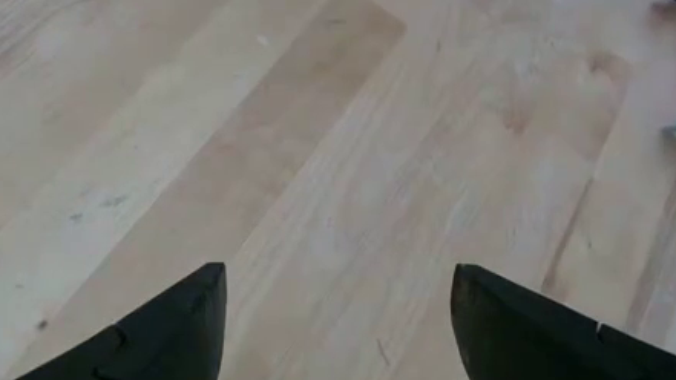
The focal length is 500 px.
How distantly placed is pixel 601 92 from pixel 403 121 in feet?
0.46

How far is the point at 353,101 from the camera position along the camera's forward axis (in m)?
0.28

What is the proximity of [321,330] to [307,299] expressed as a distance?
15 mm

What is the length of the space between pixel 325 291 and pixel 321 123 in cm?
9.2

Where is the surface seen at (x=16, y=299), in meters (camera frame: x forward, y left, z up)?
(0.202, 0.140, -0.048)

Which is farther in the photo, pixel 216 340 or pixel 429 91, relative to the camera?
pixel 429 91

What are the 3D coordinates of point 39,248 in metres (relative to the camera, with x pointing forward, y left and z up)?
(0.212, 0.136, -0.027)

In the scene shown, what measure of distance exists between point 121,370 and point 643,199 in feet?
1.06

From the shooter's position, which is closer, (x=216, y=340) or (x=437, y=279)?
(x=216, y=340)

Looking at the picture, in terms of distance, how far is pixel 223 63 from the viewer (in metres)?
0.27

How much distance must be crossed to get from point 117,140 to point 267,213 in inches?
3.31

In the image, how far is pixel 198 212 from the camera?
0.24 m

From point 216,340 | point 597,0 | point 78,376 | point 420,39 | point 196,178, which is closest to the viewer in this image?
point 78,376

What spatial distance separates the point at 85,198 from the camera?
0.23 meters

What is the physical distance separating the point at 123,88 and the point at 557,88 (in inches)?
10.20

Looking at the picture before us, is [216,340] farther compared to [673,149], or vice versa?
[673,149]

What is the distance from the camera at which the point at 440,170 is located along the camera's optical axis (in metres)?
0.28

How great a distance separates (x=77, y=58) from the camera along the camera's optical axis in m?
0.25

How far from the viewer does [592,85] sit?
0.33 meters

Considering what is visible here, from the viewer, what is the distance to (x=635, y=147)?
12.67 inches

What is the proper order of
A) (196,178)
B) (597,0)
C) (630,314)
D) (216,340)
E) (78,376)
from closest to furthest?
1. (78,376)
2. (216,340)
3. (196,178)
4. (630,314)
5. (597,0)

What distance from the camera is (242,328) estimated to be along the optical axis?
8.78 inches

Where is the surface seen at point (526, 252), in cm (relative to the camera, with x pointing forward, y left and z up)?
(27.5, -10.0, -3.3)
